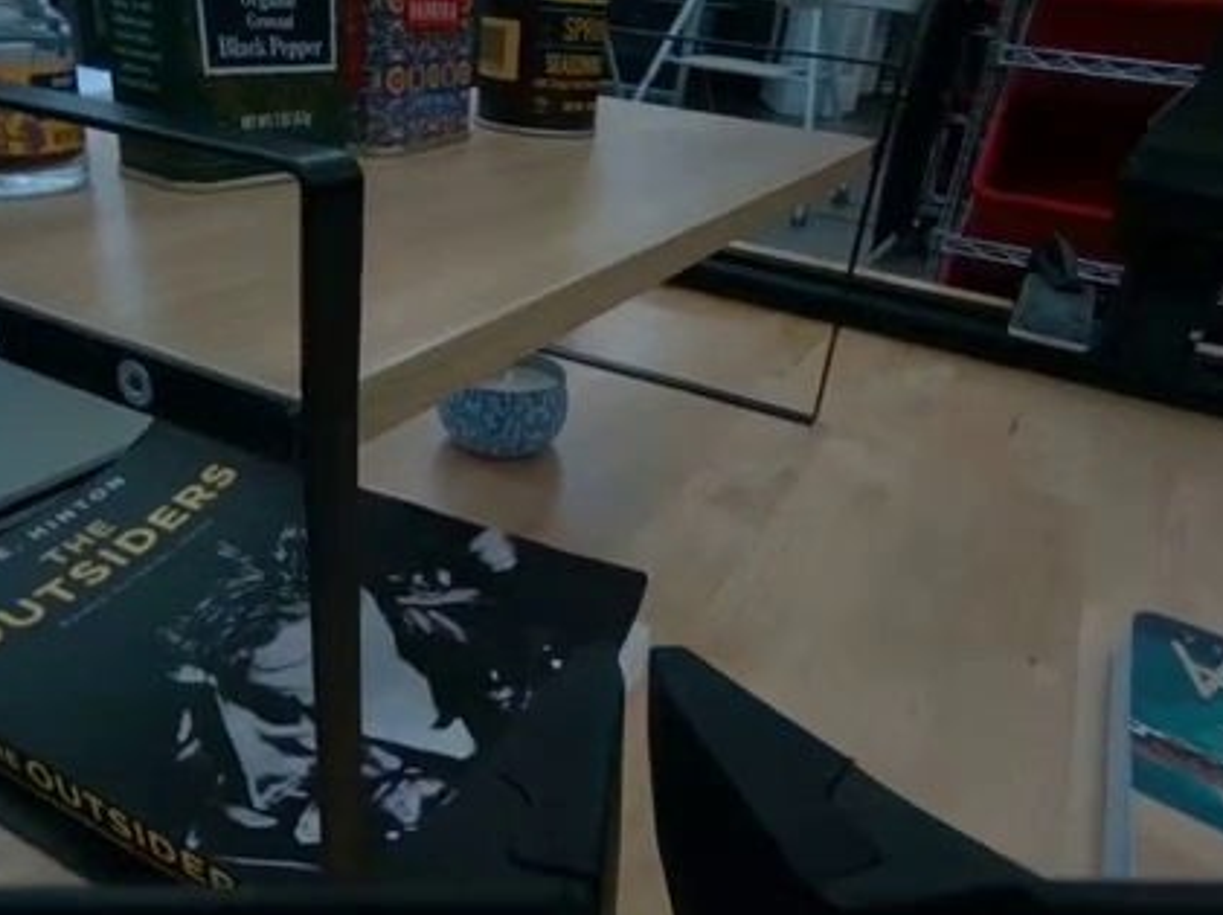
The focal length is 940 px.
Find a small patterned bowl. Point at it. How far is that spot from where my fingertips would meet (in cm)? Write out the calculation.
Where the fingertips would meet: at (636, 689), depth ≈ 11.0 cm
Small patterned bowl: at (506, 413), depth ≈ 44.0 cm
Forward = object depth - fingertip depth = 44.0 - 11.0 = 33.0 cm
Right of the fingertips ≈ -3.0 cm
Down from the fingertips ≈ -7.1 cm
Distance = √(forward² + right² + down²) = √(33.0² + (-3.0)² + (-7.1)²) = 33.9 cm
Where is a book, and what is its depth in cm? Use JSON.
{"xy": [94, 649], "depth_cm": 27.3}
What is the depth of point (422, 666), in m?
0.27
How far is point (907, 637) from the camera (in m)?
0.35
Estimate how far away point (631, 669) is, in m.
0.29
